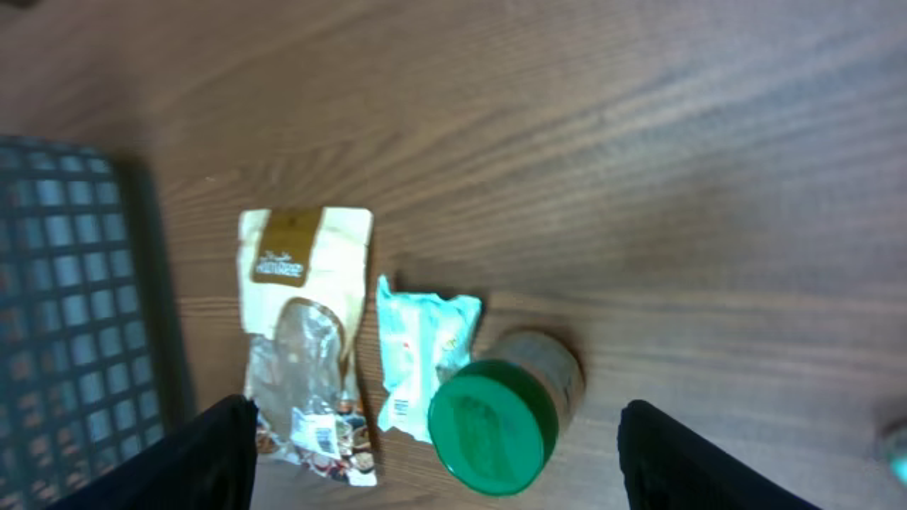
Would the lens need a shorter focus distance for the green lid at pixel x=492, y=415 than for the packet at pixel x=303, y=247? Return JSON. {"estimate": "yes"}
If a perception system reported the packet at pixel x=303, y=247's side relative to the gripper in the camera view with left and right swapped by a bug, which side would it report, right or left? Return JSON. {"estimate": "right"}
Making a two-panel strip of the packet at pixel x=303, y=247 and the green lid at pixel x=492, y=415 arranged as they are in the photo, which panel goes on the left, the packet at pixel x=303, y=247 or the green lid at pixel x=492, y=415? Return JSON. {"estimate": "the packet"}
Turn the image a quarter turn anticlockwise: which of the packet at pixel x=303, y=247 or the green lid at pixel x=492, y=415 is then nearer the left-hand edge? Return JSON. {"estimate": "the packet"}
